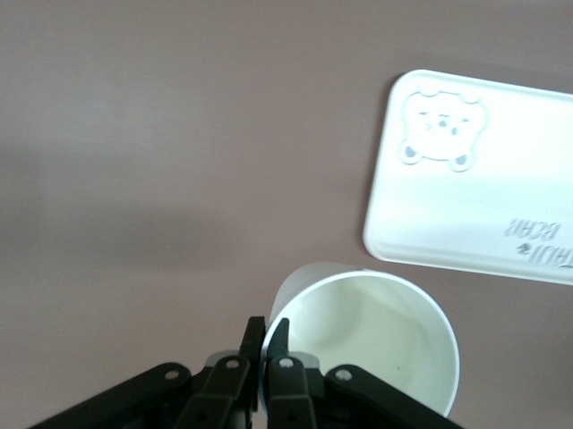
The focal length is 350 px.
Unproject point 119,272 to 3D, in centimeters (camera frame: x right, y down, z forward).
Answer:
(-20.8, 6.6, 42.2)

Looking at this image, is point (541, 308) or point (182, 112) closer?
point (182, 112)

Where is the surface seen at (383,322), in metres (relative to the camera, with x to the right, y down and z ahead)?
(0.054, 0.060, 0.198)

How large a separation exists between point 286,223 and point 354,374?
0.311m

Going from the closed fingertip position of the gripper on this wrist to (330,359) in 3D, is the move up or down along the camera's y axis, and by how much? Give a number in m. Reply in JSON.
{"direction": "down", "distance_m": 0.024}

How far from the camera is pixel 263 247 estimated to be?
42.2 cm

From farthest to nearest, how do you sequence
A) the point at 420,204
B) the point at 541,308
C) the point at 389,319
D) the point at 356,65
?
the point at 541,308 → the point at 420,204 → the point at 356,65 → the point at 389,319

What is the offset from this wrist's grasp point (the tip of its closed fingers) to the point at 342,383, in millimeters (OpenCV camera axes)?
(27, -11, -58)

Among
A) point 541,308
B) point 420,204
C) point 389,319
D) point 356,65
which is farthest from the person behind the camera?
point 541,308

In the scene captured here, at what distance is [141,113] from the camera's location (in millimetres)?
388

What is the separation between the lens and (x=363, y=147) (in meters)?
0.404

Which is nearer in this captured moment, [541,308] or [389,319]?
[389,319]

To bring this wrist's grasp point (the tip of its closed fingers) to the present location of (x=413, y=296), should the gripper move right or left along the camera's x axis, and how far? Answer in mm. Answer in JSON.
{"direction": "right", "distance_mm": 69}

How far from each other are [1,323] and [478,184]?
2.007 feet

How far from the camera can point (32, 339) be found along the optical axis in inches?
17.14

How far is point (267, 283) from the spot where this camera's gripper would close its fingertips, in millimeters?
268

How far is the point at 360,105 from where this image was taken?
0.394 metres

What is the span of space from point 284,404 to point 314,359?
3.7cm

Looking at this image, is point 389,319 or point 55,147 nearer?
point 389,319

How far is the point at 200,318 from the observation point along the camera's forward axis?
1.432 feet

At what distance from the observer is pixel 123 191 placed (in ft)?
1.326

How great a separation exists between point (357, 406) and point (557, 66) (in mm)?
469

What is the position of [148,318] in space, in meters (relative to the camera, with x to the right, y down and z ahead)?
(-0.178, 0.126, 0.435)

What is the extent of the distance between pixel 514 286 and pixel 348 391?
1.430ft

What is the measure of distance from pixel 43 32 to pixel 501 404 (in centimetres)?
72.7

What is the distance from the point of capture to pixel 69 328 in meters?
0.434

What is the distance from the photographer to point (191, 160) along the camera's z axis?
1.312ft
